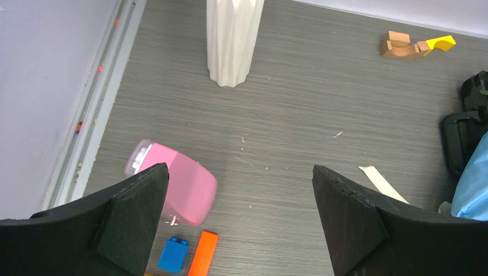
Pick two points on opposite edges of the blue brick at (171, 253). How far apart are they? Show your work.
True size ≈ 3.4 cm
Edges: (163, 250), (185, 259)
Apparent size = √((185 - 163)² + (259 - 250)²) = 24 px
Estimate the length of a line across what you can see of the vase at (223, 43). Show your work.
True size ≈ 7.8 cm
Edges: (206, 43), (255, 43)
Apparent size = 255 - 206 = 49 px
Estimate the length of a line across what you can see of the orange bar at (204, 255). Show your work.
True size ≈ 2.8 cm
Edges: (195, 252), (212, 258)
Apparent size = √((212 - 195)² + (258 - 252)²) = 18 px
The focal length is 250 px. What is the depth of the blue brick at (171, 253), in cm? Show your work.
Distance = focal length × true size / apparent size = 250 × 3.4 / 24 = 35.4 cm
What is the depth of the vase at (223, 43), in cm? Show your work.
Distance = focal length × true size / apparent size = 250 × 7.8 / 49 = 39.8 cm
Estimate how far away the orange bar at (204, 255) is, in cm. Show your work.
Distance = focal length × true size / apparent size = 250 × 2.8 / 18 = 38.9 cm
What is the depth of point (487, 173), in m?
0.400
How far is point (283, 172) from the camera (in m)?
0.446
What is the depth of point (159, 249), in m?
0.378
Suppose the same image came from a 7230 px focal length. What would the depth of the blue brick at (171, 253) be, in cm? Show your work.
Distance = focal length × true size / apparent size = 7230 × 3.4 / 24 = 1024.2 cm
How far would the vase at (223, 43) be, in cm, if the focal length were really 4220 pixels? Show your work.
Distance = focal length × true size / apparent size = 4220 × 7.8 / 49 = 671.8 cm
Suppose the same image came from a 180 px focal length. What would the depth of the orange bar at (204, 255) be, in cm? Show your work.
Distance = focal length × true size / apparent size = 180 × 2.8 / 18 = 28.0 cm
